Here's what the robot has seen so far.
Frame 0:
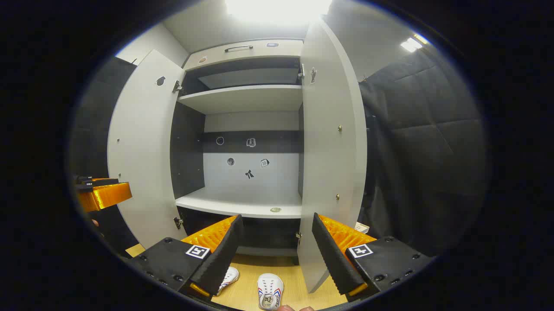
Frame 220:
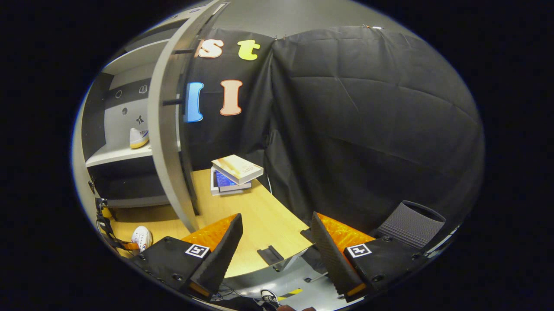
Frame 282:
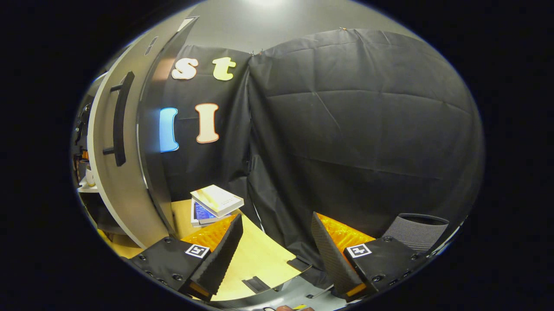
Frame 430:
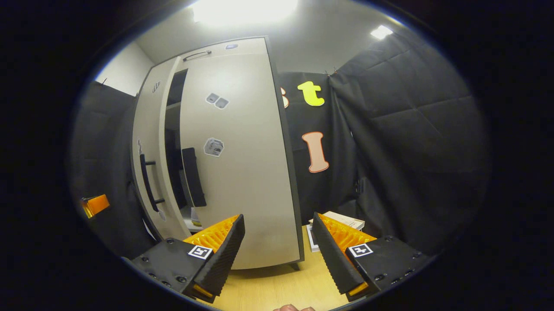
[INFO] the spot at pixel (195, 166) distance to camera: 8.2 inches
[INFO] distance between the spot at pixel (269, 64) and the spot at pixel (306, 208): 36.9 inches
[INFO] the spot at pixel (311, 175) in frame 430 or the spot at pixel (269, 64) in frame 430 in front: The spot at pixel (269, 64) in frame 430
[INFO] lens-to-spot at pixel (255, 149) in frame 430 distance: 11.4 inches
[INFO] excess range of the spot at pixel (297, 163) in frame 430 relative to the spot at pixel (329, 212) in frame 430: 5.5 inches
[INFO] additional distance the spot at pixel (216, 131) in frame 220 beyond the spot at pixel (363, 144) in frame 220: 11.9 inches
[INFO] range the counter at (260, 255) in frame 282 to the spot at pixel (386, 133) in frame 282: 29.0 inches
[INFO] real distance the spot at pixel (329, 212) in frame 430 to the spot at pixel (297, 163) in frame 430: 16.2 inches
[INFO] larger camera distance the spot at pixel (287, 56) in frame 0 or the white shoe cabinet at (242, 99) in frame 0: The white shoe cabinet at (242, 99) in frame 0
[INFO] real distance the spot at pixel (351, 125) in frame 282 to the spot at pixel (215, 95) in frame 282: 34.4 inches
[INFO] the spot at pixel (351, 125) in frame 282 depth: 19.4 inches
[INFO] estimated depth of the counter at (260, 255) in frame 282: 16.2 inches
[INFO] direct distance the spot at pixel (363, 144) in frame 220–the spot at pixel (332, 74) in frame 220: 17.5 inches
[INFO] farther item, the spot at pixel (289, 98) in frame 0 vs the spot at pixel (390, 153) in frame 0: The spot at pixel (390, 153) in frame 0
